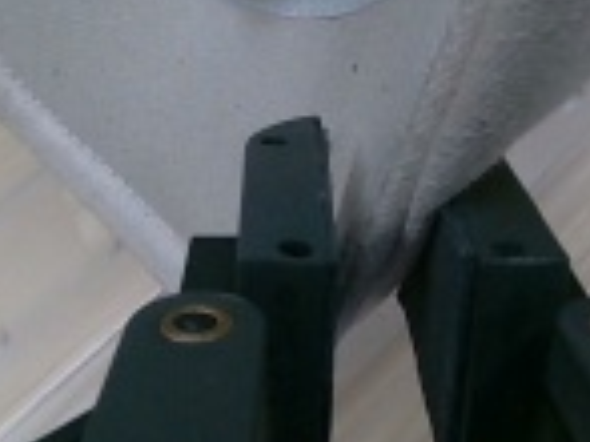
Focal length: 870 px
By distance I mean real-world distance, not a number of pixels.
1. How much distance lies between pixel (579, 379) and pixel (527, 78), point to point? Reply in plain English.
roughly 3.3 cm
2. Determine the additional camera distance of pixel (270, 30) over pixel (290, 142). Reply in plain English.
Approximately 5.2 cm.
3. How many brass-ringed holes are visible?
Just one
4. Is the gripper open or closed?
The gripper is partly open, with a gap between its black fingers.
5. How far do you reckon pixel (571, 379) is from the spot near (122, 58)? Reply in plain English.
~13.3 cm
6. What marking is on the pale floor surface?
Light wood grain
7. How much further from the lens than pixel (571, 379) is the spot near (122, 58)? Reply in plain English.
Roughly 10.9 cm.
